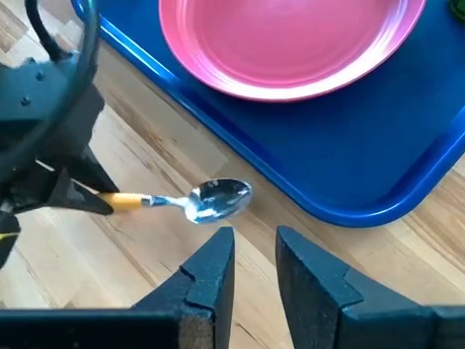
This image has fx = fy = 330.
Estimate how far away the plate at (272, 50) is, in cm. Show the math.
Real size ≈ 19.8 cm
Opposite edges: (171, 50), (393, 50)
Size in the image = 393 - 171 = 222 px
Distance = focal length × real size / size in the image = 330 × 19.8 / 222 = 29.4 cm
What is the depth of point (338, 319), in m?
0.061
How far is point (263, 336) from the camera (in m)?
0.280
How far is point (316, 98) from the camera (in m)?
0.317
